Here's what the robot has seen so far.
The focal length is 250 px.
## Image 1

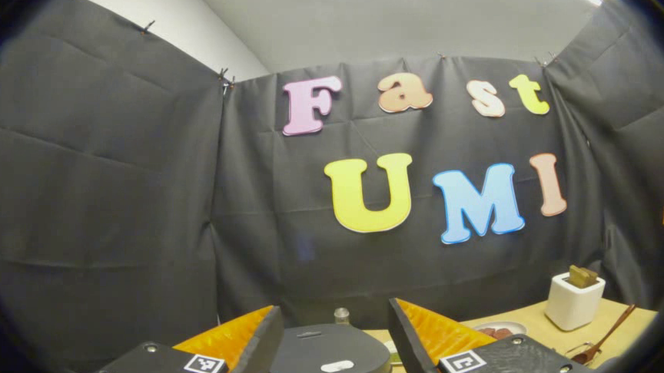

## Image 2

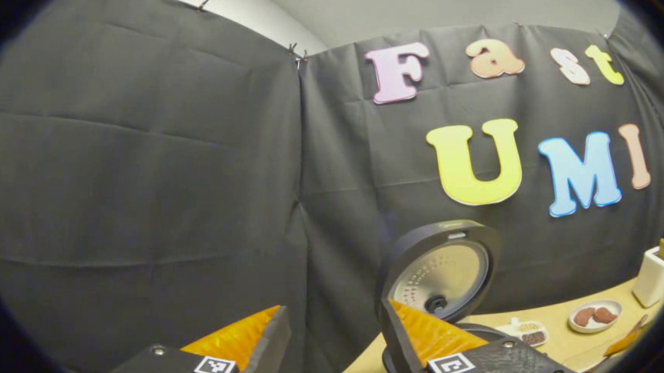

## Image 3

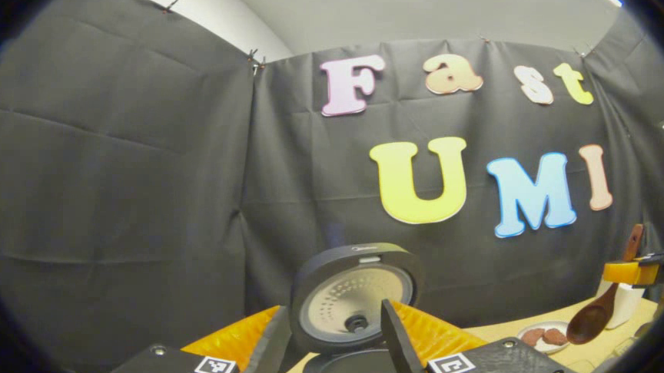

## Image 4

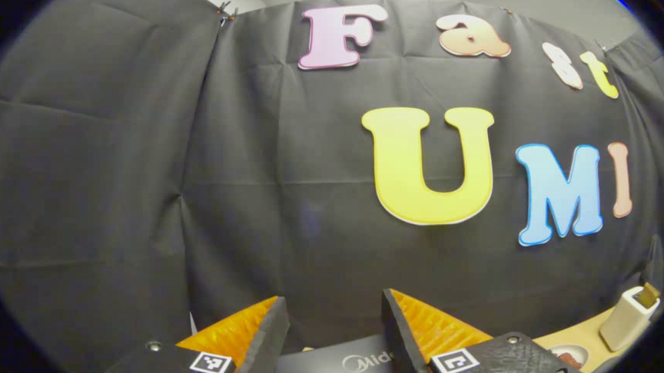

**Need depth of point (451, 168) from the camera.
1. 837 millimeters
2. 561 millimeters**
2

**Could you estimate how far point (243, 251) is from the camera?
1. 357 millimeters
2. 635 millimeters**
2

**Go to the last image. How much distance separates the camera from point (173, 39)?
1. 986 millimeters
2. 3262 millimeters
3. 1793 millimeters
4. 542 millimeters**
4

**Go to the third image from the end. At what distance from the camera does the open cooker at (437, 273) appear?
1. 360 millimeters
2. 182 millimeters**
1

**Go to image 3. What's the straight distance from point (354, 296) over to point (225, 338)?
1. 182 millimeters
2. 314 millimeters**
2

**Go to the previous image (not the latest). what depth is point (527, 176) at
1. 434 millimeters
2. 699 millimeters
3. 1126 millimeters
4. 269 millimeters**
2

